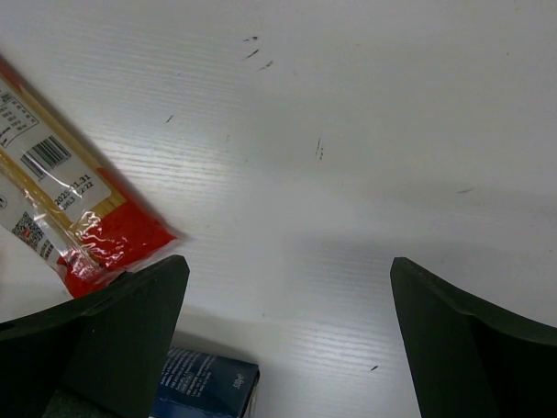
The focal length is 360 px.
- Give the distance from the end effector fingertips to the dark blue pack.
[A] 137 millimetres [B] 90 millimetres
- [A] 137 millimetres
